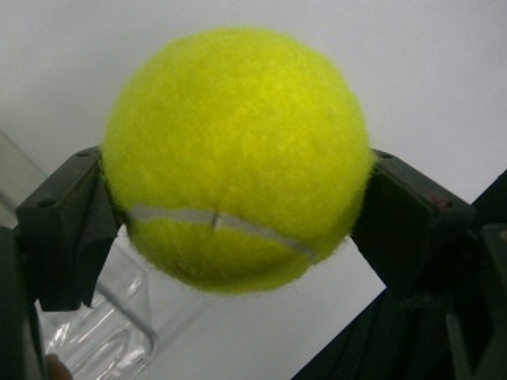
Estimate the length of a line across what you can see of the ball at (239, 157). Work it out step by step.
True size ≈ 5.5 cm
Edges: (120, 208), (358, 107)
Size in pixels = √((358 - 120)² + (208 - 107)²) = 259 px
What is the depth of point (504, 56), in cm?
24.7
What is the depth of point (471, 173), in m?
0.255
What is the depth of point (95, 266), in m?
0.087
